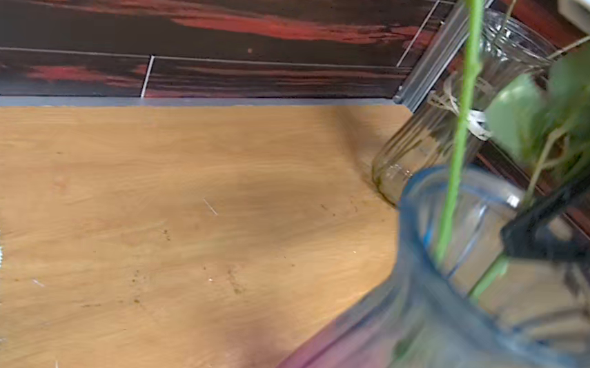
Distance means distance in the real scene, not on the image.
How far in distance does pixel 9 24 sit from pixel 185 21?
18.3 cm

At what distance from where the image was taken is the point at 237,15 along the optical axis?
1.817ft

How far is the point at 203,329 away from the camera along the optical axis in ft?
1.19

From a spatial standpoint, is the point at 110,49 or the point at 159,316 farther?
the point at 110,49

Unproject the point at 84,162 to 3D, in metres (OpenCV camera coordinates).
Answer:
(-0.203, -0.019, 0.423)

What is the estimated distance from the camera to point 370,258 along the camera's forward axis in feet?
1.72

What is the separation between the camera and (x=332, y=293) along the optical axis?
461 mm

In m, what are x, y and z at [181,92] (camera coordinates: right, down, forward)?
(-0.146, -0.108, 0.582)

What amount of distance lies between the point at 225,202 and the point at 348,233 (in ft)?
0.48

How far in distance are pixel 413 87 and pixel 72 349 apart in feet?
2.32

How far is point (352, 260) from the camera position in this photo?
507mm

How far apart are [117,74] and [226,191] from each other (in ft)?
0.59

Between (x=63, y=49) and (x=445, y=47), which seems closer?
(x=63, y=49)

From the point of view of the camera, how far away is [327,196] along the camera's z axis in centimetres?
56.8

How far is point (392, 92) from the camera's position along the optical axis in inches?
34.23

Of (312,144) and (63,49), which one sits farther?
(312,144)

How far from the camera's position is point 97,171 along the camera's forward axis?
42.5 cm

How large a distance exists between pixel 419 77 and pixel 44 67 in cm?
61.0

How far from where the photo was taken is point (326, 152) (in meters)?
0.63

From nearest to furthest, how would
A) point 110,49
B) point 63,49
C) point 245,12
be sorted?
point 63,49
point 110,49
point 245,12

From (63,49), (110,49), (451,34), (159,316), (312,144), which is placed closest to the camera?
(159,316)

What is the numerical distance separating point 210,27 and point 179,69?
2.35 inches

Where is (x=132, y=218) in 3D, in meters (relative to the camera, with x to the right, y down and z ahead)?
(-0.150, 0.030, 0.407)
